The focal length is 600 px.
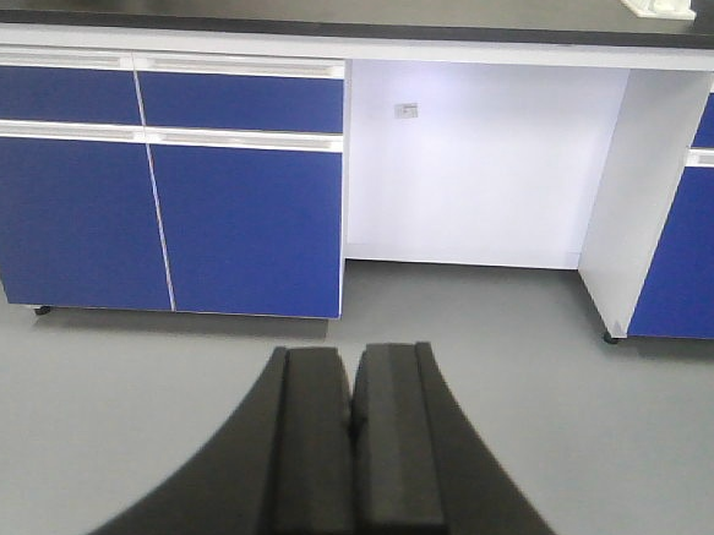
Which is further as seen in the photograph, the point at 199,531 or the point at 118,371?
the point at 118,371

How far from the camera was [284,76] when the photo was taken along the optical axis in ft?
3.606

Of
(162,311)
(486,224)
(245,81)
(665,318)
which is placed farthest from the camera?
(486,224)

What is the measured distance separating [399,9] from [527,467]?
2.918ft

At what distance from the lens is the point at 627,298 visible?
4.426 ft

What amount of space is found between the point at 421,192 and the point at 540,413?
0.619 m

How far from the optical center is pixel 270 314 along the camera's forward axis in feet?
4.652

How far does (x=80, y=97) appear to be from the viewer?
45.04 inches

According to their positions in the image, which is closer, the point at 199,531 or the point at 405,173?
the point at 199,531

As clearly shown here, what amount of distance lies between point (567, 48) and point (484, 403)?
2.337 ft

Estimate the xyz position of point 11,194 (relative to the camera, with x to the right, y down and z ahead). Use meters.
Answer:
(-0.728, -0.155, 1.273)

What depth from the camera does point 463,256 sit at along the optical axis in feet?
5.537

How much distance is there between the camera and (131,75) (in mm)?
1112

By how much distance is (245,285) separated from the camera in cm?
137.4

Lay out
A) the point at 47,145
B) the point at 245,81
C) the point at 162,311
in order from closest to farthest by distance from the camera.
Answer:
the point at 245,81 < the point at 47,145 < the point at 162,311

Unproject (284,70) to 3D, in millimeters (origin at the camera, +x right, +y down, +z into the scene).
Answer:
(-132, -362, 1095)

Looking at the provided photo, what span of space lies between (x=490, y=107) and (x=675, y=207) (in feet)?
1.553

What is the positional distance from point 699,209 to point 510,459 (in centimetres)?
60.8

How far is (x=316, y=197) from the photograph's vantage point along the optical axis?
1.237 metres

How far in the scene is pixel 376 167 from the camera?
1545 millimetres

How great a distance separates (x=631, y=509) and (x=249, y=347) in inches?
32.75

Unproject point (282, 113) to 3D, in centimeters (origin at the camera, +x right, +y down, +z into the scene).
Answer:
(-14.2, -29.4, 113.9)

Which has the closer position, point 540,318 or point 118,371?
point 118,371
